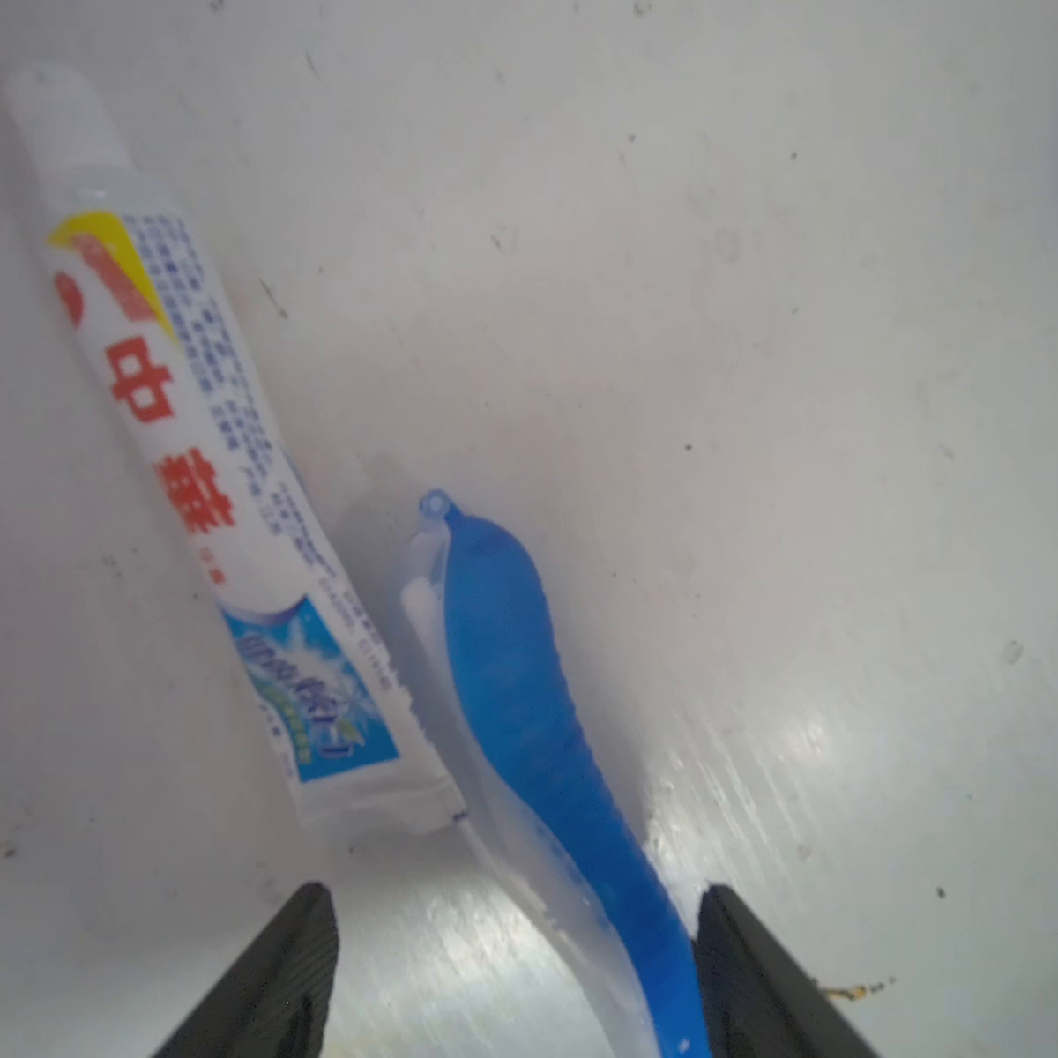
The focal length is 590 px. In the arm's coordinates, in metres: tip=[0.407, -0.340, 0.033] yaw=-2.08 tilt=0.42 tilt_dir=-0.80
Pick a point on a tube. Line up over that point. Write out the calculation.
Tube: pixel (185, 439)
Going straight down, the gripper lands at: (486, 880)
Error right in the picture ≈ -0.041 m
Error up in the picture ≈ 0.068 m
Picture right, in the arm's axes = (cos(yaw), sin(yaw)) = (cos(-2.08), sin(-2.08)) = (-0.487, -0.873)
Picture up, in the arm's axes = (-sin(yaw), cos(yaw)) = (0.873, -0.487)
Move = error right * picture right + error up * picture up = -0.041 * (-0.487, -0.873) + 0.068 * (0.873, -0.487) = (0.079, 0.003) m
New position = tip + move = (0.407, -0.340) + (0.079, 0.003) = (0.486, -0.337) m
Distance to move = sqrt(0.079^2 + 0.003^2) = 0.079 m
Already lined up (within 0.02 m)? 0.079 >= 0.02, so no
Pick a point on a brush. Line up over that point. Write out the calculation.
Brush: pixel (506, 659)
Going straight down, the gripper lands at: (486, 880)
Error right in the picture ≈ 0.003 m
Error up in the picture ≈ 0.037 m
Picture right, in the arm's axes = (cos(yaw), sin(yaw)) = (cos(-2.08), sin(-2.08)) = (-0.487, -0.873)
Picture up, in the arm's axes = (-sin(yaw), cos(yaw)) = (0.873, -0.487)
Move = error right * picture right + error up * picture up = 0.003 * (-0.487, -0.873) + 0.037 * (0.873, -0.487) = (0.031, -0.021) m
New position = tip + move = (0.407, -0.340) + (0.031, -0.021) = (0.438, -0.361) m
Distance to move = sqrt(0.031^2 + (-0.021)^2) = 0.037 m
Already lined up (within 0.02 m)? 0.037 >= 0.02, so no
